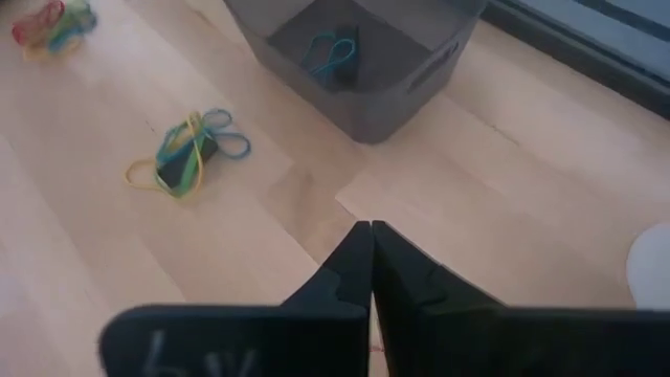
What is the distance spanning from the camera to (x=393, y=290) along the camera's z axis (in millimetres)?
78

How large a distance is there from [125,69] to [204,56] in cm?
9.0

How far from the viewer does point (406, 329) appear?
0.069 meters

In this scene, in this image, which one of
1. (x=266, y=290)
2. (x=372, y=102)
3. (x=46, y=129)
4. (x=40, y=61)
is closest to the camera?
(x=372, y=102)

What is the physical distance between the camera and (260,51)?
12.84 inches

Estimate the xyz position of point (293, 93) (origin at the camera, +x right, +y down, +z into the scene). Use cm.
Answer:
(-3.9, -9.2, 33.4)

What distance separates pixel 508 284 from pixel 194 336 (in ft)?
0.857

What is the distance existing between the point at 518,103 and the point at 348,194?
17.5cm

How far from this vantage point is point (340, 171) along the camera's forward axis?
0.296 m

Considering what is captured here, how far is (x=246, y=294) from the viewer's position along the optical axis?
263mm

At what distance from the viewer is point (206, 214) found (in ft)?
0.962

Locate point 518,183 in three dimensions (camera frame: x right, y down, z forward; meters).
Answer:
(0.151, -0.003, 0.275)

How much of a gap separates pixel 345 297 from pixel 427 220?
0.730 feet

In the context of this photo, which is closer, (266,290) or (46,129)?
(266,290)

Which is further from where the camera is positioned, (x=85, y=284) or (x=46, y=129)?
(x=46, y=129)

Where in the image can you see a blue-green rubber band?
[331, 50]

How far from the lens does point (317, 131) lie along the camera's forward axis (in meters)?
0.314

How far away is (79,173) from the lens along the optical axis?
1.060 feet

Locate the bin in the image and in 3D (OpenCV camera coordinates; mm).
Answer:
[361,94], at (19, -63, 229)
